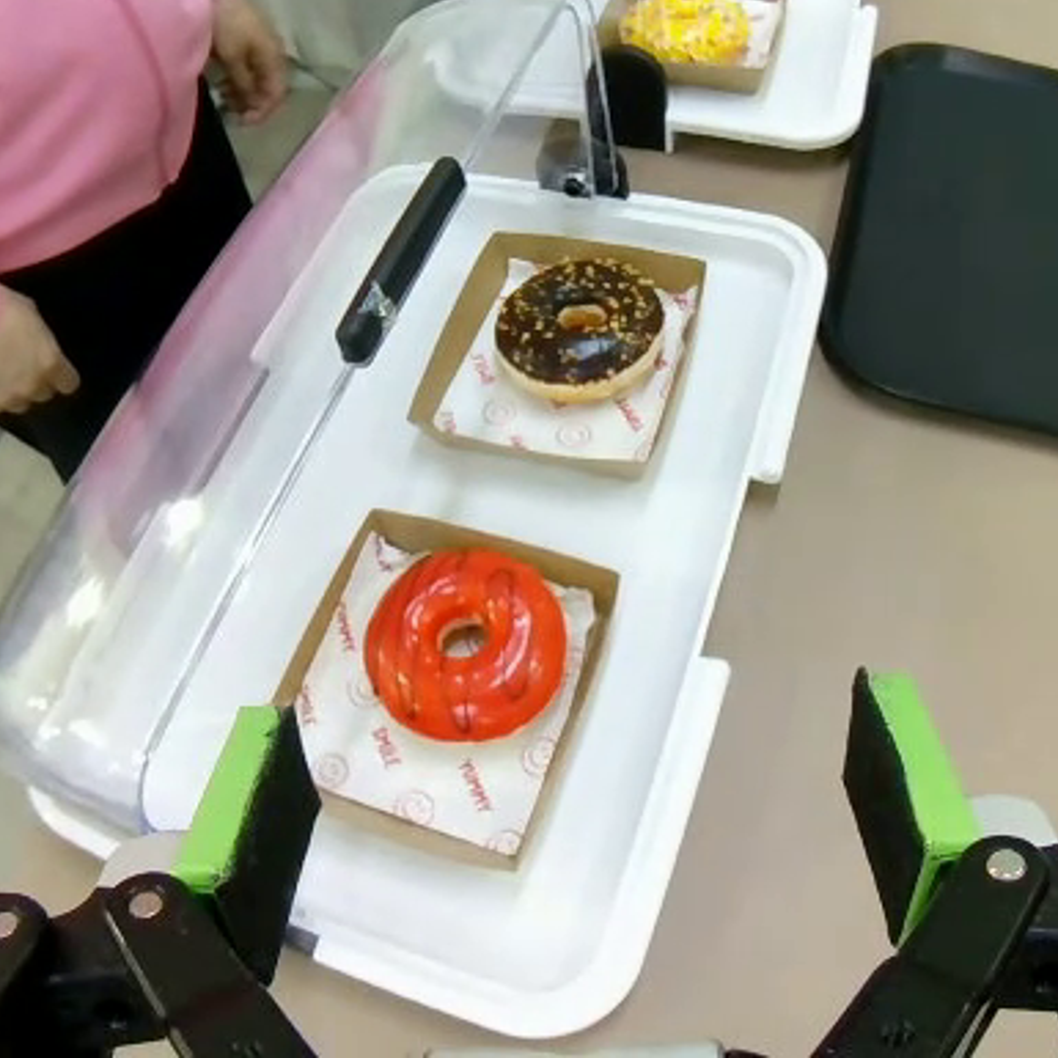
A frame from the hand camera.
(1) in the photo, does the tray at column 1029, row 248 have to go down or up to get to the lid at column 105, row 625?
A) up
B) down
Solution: B
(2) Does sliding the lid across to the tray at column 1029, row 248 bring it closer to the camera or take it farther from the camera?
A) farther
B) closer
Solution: A
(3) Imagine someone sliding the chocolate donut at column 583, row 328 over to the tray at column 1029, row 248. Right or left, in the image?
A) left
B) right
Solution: B
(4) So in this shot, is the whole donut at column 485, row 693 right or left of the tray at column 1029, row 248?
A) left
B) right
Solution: A
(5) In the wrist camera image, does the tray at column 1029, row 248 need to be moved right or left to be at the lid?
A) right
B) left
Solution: B
